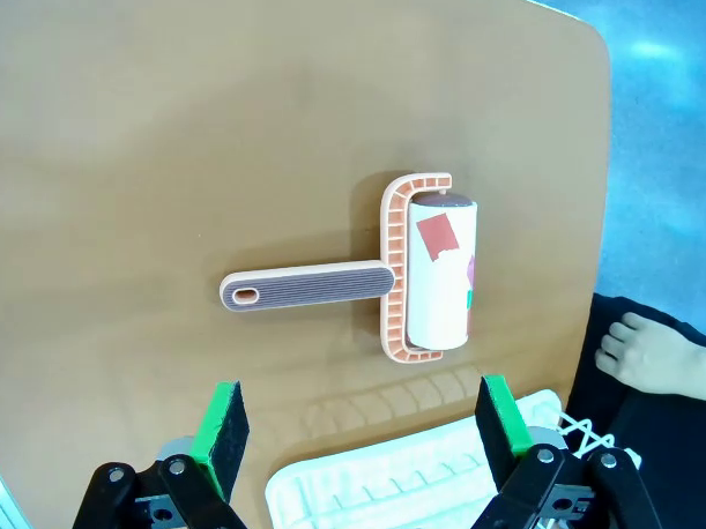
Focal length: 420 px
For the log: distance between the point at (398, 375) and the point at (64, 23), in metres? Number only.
0.36
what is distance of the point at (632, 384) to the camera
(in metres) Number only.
0.44
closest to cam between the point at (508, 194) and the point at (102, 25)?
point at (102, 25)
